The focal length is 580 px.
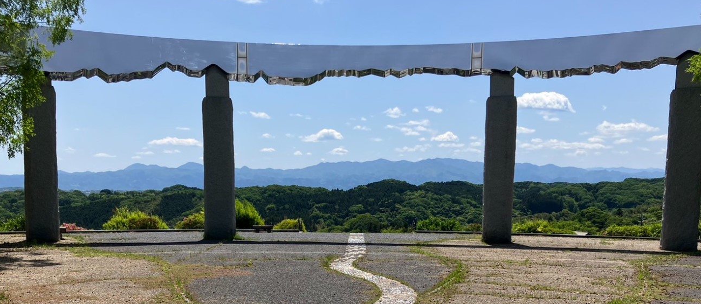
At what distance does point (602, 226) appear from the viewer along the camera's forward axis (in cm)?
2044

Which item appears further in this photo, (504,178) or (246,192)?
(246,192)

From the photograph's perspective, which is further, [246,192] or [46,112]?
[246,192]

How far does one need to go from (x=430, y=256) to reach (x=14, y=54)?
807 centimetres

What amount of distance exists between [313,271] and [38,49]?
22.2 ft

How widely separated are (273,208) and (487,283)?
26601 millimetres

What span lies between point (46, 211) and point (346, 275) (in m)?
7.31

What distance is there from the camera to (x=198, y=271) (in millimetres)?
7918

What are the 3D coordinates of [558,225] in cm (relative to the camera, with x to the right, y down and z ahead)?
(653, 231, 1833)

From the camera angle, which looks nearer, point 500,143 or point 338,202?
point 500,143

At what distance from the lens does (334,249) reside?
10.8 m

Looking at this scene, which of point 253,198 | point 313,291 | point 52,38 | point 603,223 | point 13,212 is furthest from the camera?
point 253,198

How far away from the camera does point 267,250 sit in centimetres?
1054

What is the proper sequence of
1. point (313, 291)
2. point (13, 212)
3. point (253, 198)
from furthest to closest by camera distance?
1. point (253, 198)
2. point (13, 212)
3. point (313, 291)

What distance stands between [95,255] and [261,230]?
6422 mm

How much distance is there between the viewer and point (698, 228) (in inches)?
442

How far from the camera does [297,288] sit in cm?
674

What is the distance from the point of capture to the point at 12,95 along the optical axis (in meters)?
9.89

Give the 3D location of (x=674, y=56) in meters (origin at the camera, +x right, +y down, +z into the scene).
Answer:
(6.19, -1.83, 11.11)

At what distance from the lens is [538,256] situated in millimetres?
10148

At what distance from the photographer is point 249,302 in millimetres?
5962

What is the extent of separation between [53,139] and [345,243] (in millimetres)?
6268

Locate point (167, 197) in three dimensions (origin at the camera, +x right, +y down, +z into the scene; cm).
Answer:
(-1140, 280, 3618)
